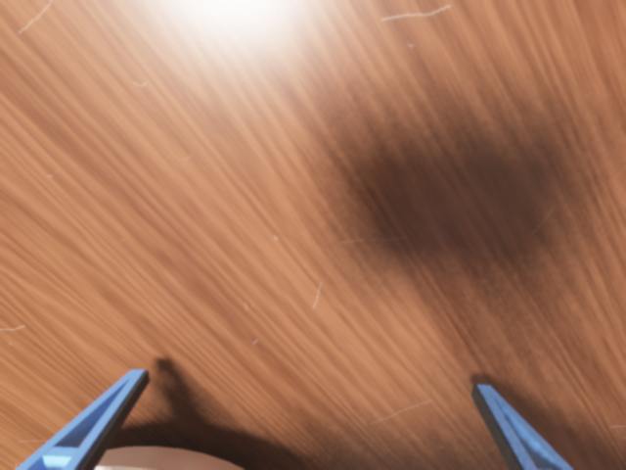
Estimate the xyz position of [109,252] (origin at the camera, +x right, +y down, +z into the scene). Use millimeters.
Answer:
(-61, 5, 109)

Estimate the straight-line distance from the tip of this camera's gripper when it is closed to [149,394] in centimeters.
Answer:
6.3

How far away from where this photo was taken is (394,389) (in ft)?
0.418

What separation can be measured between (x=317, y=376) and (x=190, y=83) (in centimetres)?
9.9

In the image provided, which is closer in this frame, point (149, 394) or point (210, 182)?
point (210, 182)

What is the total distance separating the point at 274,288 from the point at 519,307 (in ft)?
0.249

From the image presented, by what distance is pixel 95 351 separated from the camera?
0.126 m

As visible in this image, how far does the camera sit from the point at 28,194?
0.103 meters

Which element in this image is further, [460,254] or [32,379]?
[32,379]

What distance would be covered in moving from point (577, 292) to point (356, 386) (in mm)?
76

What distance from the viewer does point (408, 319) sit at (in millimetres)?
115

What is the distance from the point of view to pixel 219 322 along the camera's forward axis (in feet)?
0.389

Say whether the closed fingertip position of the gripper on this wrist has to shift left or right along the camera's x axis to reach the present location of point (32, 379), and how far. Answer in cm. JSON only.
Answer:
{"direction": "left", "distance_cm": 10.1}

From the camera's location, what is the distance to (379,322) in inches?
4.57

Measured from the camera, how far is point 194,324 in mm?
119

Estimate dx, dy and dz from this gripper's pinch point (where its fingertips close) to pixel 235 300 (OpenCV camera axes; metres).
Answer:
(-0.024, -0.026, 0.000)

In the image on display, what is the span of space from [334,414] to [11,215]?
123mm

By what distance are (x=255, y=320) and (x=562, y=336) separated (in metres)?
0.098

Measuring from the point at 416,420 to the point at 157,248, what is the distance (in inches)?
4.27

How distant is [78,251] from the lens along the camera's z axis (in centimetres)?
11.0

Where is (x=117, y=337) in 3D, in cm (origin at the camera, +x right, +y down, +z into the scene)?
(-6.6, 3.4, 12.3)

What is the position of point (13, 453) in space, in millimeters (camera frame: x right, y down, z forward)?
(-124, 90, 150)

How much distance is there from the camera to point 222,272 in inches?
4.36

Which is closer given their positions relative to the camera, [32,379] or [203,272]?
[203,272]
